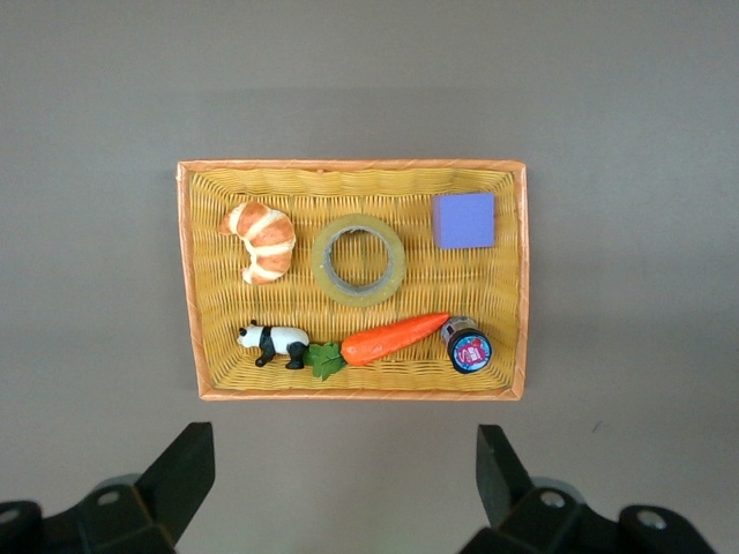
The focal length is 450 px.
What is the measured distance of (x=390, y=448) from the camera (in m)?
0.622

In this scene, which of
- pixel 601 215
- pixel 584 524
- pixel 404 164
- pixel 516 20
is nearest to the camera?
pixel 584 524

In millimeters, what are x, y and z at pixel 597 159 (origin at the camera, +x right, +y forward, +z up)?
(285, 565, 155)

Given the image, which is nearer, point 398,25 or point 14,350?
point 398,25

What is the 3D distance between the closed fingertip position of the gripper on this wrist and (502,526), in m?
0.083

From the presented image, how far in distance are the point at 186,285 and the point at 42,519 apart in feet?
1.452

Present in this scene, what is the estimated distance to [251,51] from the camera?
54.4 cm

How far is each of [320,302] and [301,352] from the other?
0.226 feet

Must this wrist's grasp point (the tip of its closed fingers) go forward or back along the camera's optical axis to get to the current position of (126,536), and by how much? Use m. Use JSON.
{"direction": "back", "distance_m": 0.078}

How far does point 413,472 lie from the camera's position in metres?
0.628

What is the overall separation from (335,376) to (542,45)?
48.3 cm

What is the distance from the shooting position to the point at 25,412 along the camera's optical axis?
2.003ft

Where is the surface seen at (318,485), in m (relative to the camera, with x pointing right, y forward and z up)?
(-0.078, 0.630, -0.288)

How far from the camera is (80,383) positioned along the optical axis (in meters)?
0.605

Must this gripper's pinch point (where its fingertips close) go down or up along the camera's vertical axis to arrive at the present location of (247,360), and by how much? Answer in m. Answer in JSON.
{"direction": "down", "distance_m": 0.041}

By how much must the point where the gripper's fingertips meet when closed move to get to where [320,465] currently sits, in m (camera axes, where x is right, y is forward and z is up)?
(-0.064, 0.461, -0.196)

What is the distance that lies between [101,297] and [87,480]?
0.877 ft

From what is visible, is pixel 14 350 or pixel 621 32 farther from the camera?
pixel 14 350

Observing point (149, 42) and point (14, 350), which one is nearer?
point (149, 42)

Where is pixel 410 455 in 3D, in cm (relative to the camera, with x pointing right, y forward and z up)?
(5.2, 62.4, -24.2)

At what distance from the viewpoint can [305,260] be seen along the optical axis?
580 mm

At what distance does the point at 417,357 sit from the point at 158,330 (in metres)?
0.347

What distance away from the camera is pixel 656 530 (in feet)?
0.303

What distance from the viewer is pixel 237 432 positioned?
2.026 ft

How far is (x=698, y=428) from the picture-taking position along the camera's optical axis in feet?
2.036

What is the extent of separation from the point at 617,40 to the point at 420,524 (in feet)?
2.269

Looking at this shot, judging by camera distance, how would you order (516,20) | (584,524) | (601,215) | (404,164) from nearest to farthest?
(584,524), (404,164), (516,20), (601,215)
